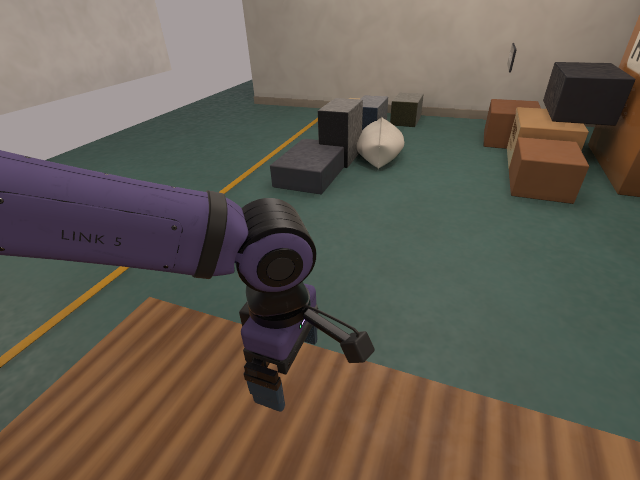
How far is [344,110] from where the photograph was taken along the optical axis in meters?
3.063

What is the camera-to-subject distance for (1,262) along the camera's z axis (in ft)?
7.441

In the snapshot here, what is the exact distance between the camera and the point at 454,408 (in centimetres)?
59.3

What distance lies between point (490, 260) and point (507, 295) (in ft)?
0.976

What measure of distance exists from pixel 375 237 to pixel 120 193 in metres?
2.145

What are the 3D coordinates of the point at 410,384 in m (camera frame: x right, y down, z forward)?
(0.159, 0.254, 0.632)

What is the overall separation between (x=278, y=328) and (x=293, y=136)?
3.892 metres

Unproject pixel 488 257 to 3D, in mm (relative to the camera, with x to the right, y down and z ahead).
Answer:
(1003, 104, 2142)

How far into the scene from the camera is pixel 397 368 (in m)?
1.536

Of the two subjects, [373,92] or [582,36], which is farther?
[373,92]

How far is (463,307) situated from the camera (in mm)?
1815

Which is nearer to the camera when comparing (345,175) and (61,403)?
(61,403)

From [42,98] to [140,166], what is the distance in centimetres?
391.8

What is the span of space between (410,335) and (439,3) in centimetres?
387.6

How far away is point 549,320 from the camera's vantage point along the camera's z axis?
1726 mm

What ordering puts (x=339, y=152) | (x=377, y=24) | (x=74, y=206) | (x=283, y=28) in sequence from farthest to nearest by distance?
(x=283, y=28), (x=377, y=24), (x=339, y=152), (x=74, y=206)

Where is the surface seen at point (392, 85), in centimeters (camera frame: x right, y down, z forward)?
(91.8, -195.7, 455.9)

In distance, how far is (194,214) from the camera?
0.295 meters

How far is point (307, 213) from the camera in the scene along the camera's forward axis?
2643mm

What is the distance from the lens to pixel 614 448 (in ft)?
1.753

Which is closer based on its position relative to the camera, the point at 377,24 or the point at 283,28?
the point at 377,24

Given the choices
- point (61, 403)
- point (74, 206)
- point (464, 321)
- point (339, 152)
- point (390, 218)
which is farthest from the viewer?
point (339, 152)

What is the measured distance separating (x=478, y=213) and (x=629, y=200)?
45.26 inches
